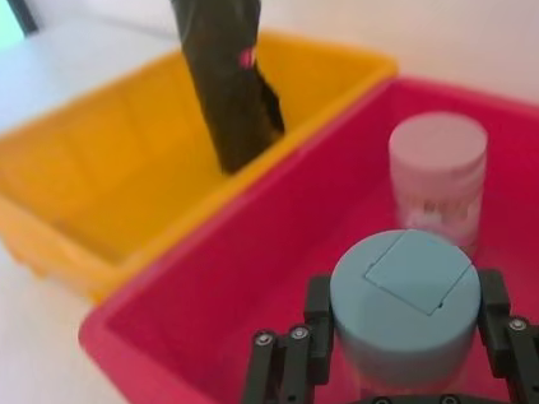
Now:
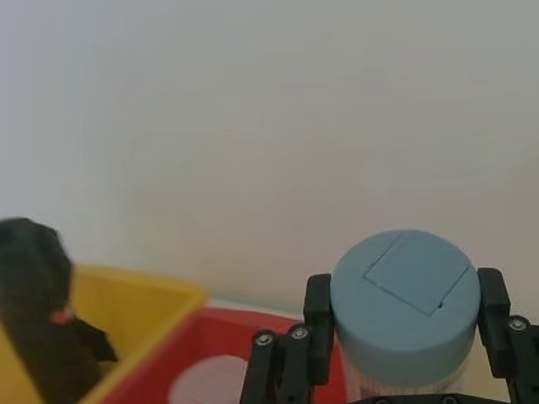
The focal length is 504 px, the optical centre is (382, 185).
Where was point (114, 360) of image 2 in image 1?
[282, 129]
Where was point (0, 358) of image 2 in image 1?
[171, 109]
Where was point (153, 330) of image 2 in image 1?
[323, 105]
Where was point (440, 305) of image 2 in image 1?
moved
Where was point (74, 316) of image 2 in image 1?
[256, 63]
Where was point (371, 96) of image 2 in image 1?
out of view
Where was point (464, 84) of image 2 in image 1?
out of view
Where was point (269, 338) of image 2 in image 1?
on the gripper
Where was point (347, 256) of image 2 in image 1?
moved
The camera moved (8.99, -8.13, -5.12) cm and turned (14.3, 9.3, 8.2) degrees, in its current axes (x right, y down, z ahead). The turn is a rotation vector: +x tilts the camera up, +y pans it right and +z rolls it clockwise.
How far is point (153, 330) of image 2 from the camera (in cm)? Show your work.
Same point in image 1: (323, 105)
Lens distortion: small
Corrected for the turn = (323, 105) rotated by (-14.3, -9.3, -8.2) degrees = (236, 246)
Shift in y = 246 − 330 = -84 px
Pixels from centre = 246 − 185 = 61 px
Depth = (focal length × move down − pixels from centre × move ahead) / shift = (504 × (-8.13) − 61 × (-5.12)) / (-84) = (-4097.52 − (-312.32)) / (-84) = -3785.2 / (-84) = 45.1 cm
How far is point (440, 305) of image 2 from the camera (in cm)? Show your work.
Same point in image 1: it moved, so can't triangulate
Estimated depth ≈ 15.3 cm
